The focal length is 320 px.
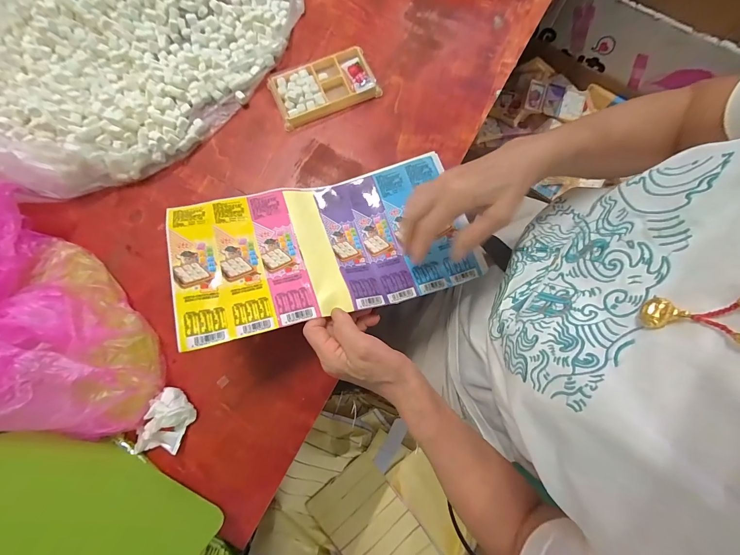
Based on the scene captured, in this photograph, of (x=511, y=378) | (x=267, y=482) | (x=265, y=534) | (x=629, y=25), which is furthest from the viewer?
(x=265, y=534)

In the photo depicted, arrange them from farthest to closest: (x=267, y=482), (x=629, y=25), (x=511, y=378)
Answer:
1. (x=629, y=25)
2. (x=267, y=482)
3. (x=511, y=378)

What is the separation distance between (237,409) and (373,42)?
1.696 feet

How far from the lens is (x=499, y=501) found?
28.8cm

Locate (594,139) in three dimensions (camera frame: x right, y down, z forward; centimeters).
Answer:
(20.7, -12.7, 29.3)

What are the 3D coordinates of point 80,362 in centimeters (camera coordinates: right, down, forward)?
(-29.2, 8.6, 32.0)

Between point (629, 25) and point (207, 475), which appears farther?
point (629, 25)

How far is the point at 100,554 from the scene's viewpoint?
461mm

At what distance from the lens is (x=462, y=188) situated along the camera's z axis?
0.272 meters

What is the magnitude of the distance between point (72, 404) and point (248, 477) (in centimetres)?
19.2

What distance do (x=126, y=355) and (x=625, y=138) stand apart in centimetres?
55.6

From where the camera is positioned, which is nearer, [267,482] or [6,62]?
[267,482]

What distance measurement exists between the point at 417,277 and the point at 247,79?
0.356 meters

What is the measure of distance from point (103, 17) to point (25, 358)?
1.451ft

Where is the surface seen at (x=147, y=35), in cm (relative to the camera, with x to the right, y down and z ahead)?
(-30.9, -33.6, 44.0)

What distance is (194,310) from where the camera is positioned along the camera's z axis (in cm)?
29.2

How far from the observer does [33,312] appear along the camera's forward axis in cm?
33.4

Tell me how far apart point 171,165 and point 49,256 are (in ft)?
0.591

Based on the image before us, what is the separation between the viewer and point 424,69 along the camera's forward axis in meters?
0.443

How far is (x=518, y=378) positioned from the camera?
9.25 inches

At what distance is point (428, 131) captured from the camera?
1.396 ft

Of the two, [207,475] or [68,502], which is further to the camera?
[68,502]

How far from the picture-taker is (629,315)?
0.660 feet
